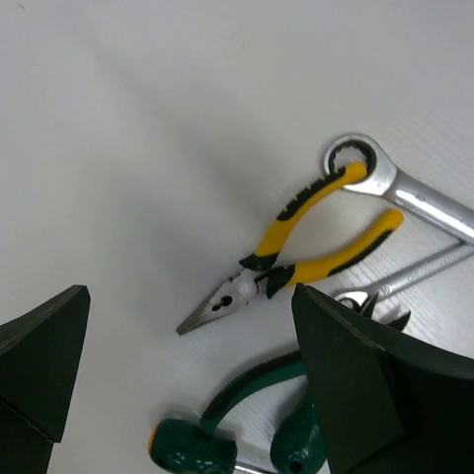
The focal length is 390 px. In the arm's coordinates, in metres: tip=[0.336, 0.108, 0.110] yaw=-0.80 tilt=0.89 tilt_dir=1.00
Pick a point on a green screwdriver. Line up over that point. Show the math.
Green screwdriver: at (190, 449)
Spot straight below the gripper: (236, 273)
Gap right in the picture ≈ -0.029 m
Gap up in the picture ≈ -0.115 m
Picture right, in the arm's axes = (cos(yaw), sin(yaw)) = (cos(-0.80), sin(-0.80)) = (0.697, -0.717)
Picture up, in the arm's axes = (-sin(yaw), cos(yaw)) = (0.717, 0.697)
Move = gap right × picture right + gap up × picture up = -0.029 × (0.697, -0.717) + (-0.115) × (0.717, 0.697) = (-0.103, -0.059) m
Goal = tip + move = (0.336, 0.108) + (-0.103, -0.059) = (0.233, 0.049) m
Distance to move = √((-0.103)² + (-0.059)²) = 0.119 m
Lined up before moving (within 0.02 m)? 0.119 ≥ 0.02, so no
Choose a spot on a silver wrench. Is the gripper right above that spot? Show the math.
Silver wrench: at (407, 193)
Spot straight below the gripper: (236, 273)
Gap right in the picture ≈ 0.104 m
Gap up in the picture ≈ 0.051 m
Picture right, in the arm's axes = (cos(yaw), sin(yaw)) = (cos(-0.80), sin(-0.80)) = (0.697, -0.717)
Picture up, in the arm's axes = (-sin(yaw), cos(yaw)) = (0.717, 0.697)
Move = gap right × picture right + gap up × picture up = 0.104 × (0.697, -0.717) + 0.051 × (0.717, 0.697) = (0.109, -0.039) m
Goal = tip + move = (0.336, 0.108) + (0.109, -0.039) = (0.445, 0.069) m
Distance to move = √(0.109² + (-0.039)²) = 0.116 m
Lined up (within 0.02 m)? 0.116 ≥ 0.02, so no
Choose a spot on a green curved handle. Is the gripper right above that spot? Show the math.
Green curved handle: at (249, 390)
Spot straight below the gripper: (236, 273)
Gap right in the picture ≈ 0.009 m
Gap up in the picture ≈ -0.076 m
Picture right, in the arm's axes = (cos(yaw), sin(yaw)) = (cos(-0.80), sin(-0.80)) = (0.697, -0.717)
Picture up, in the arm's axes = (-sin(yaw), cos(yaw)) = (0.717, 0.697)
Move = gap right × picture right + gap up × picture up = 0.009 × (0.697, -0.717) + (-0.076) × (0.717, 0.697) = (-0.048, -0.059) m
Goal = tip + move = (0.336, 0.108) + (-0.048, -0.059) = (0.288, 0.049) m
Distance to move = √((-0.048)² + (-0.059)²) = 0.076 m
Lined up (within 0.02 m)? 0.076 ≥ 0.02, so no
